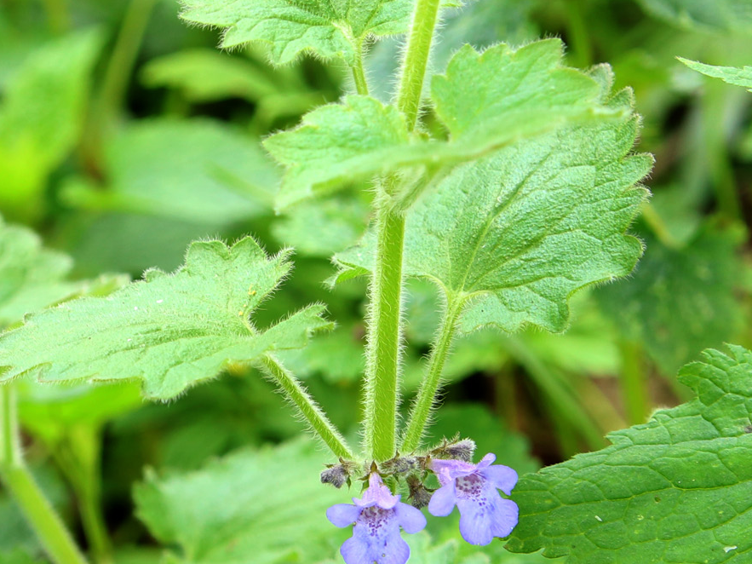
Prompt: Estimate how far from the lens the hairy stem at (306, 406) is. Measure in cm. Leave out the unit.
Response: 28.3

Prompt: What's the span of the pair of purple flowers along its longest direction? Measure in cm. Leave out the unit.
Response: 2.5

Prompt: I want to know how far the purple flower at (376, 526) is from the camera. Measure in cm. Leave out the unit.
Response: 26.2

Prompt: Estimate, in the real 3D scene, the distance from the serrated leaf at (162, 324) to the pair of purple flowers at (403, 518). Measure in cm. Leave out the unit.
Response: 4.3

